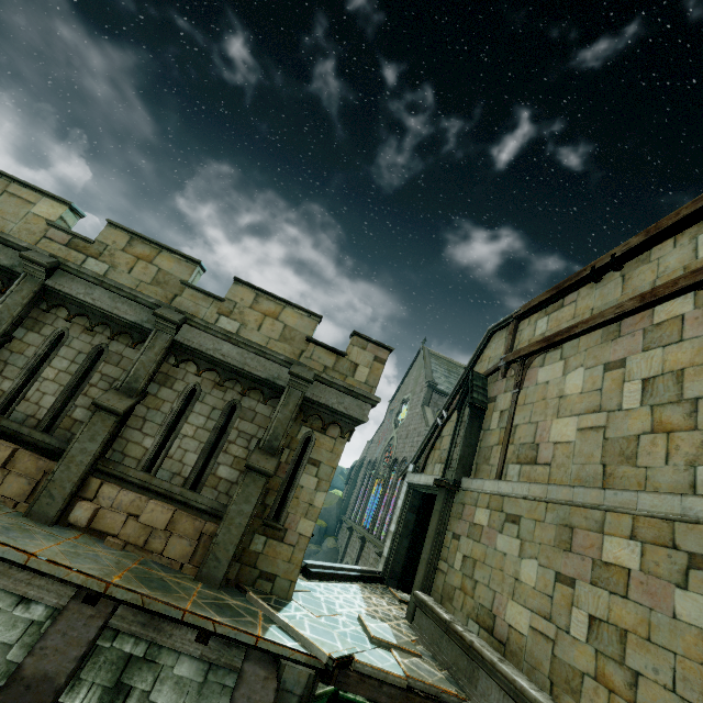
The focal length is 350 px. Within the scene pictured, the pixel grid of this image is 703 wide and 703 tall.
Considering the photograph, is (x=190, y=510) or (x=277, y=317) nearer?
(x=190, y=510)

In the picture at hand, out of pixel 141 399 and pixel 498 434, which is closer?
pixel 141 399

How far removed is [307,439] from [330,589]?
4333mm

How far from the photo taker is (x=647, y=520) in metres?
5.34

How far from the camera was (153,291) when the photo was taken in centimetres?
895

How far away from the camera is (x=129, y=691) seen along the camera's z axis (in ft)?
16.8

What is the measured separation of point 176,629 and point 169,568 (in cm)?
158

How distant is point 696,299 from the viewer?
642 cm

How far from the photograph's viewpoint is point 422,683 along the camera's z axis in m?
6.42

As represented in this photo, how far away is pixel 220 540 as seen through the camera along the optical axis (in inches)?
291

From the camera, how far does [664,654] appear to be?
14.8 feet

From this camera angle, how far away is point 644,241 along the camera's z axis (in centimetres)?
800

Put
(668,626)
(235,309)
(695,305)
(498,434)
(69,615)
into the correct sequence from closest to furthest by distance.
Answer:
(668,626)
(69,615)
(695,305)
(235,309)
(498,434)

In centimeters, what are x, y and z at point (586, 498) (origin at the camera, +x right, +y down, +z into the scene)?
(437, 273, 655)

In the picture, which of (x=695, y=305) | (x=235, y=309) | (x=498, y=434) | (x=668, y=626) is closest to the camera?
(x=668, y=626)

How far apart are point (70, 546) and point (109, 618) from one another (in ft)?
5.43

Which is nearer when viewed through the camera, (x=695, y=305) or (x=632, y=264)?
(x=695, y=305)

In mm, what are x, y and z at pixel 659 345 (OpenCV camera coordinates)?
(5910, -116, 6742)

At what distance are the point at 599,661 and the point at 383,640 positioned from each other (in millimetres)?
3987

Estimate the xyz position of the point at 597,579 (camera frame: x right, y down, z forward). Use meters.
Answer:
(3.97, 3.69, 5.68)

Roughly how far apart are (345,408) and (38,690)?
6.69 metres

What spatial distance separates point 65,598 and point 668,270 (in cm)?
1255

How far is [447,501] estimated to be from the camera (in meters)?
10.8
